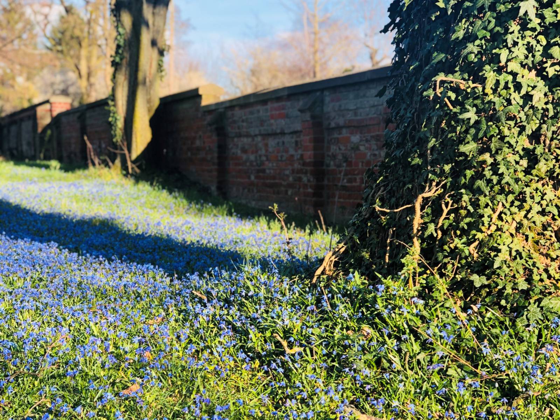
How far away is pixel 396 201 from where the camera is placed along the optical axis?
3.55 meters

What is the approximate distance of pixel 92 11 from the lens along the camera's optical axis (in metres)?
27.5

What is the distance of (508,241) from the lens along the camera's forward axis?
3041 mm

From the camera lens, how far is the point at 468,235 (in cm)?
313

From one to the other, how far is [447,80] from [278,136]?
19.1 feet

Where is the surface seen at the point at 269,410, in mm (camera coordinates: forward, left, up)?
(2676, 51, -990)

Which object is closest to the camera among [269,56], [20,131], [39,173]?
[39,173]

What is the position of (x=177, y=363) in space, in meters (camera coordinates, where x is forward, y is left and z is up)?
(2.94, 0.55, -0.83)

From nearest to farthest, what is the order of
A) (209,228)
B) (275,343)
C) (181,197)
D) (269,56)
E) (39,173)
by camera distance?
1. (275,343)
2. (209,228)
3. (181,197)
4. (39,173)
5. (269,56)

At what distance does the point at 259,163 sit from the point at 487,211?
6.58 m

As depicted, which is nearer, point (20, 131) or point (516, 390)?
point (516, 390)

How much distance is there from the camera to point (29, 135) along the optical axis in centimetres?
2483

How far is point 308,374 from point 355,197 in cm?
475

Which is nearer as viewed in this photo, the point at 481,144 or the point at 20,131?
the point at 481,144

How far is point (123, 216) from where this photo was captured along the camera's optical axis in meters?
7.60

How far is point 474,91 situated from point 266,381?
6.54ft

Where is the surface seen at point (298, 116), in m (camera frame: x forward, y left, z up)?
(8.34, -0.28, 1.44)

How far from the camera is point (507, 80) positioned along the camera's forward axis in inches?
119

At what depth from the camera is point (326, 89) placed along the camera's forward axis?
7.78 m

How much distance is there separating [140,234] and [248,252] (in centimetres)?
170

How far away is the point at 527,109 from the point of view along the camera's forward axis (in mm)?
3031

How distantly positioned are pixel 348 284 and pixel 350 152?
4.25 meters

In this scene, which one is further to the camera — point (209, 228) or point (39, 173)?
point (39, 173)
